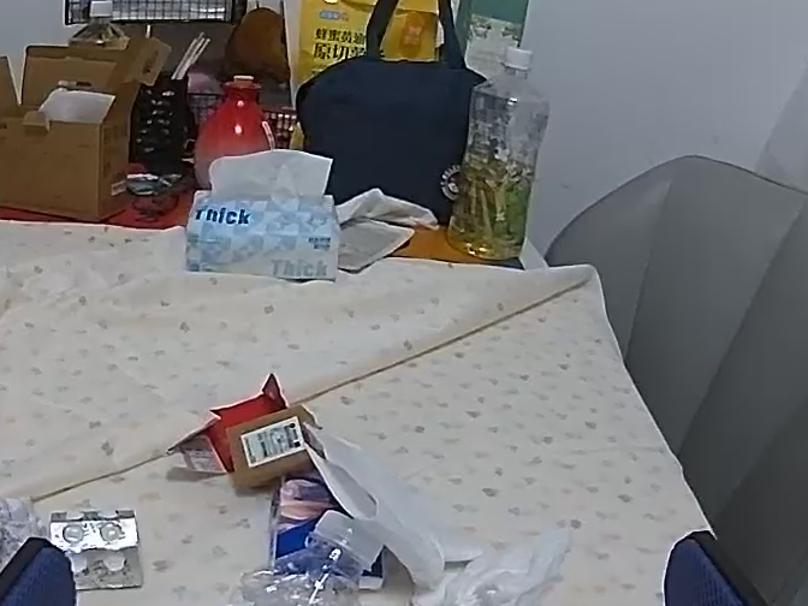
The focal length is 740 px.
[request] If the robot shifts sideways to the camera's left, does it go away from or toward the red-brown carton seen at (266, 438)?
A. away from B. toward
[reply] B. toward
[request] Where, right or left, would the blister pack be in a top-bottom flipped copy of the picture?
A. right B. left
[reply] B. left
